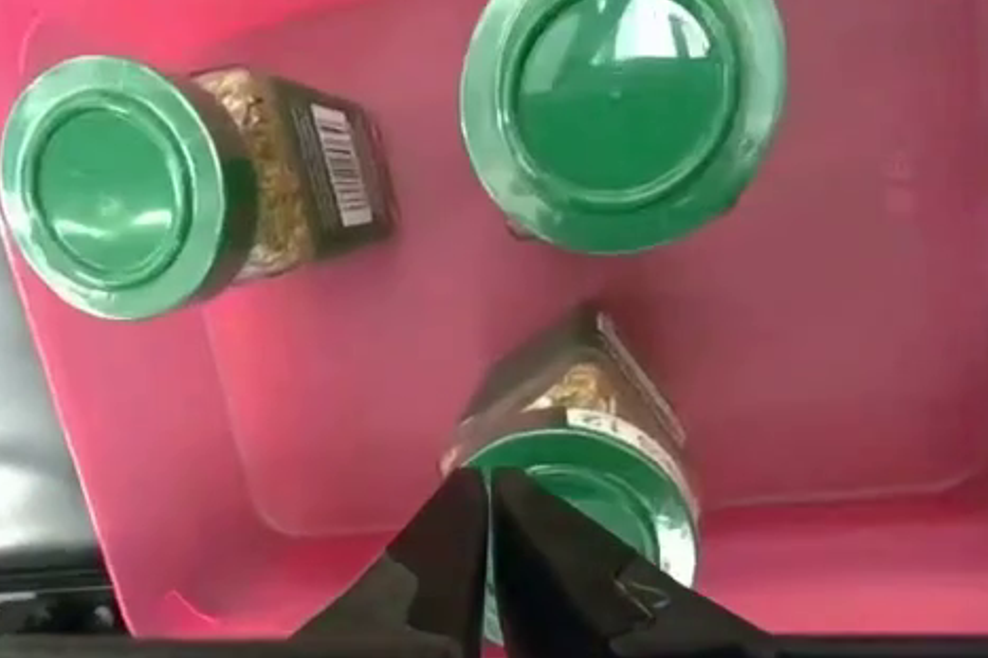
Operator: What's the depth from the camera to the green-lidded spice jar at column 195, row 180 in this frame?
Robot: around 0.116 meters
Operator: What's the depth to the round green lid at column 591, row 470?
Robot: around 0.113 meters
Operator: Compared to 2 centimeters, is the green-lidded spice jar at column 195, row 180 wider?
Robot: yes
